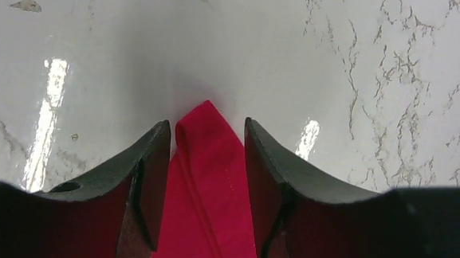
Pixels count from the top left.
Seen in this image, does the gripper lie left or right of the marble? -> left
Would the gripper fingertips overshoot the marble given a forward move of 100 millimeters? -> yes
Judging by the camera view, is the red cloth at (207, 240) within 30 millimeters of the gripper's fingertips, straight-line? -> no
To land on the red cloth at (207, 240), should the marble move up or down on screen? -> down
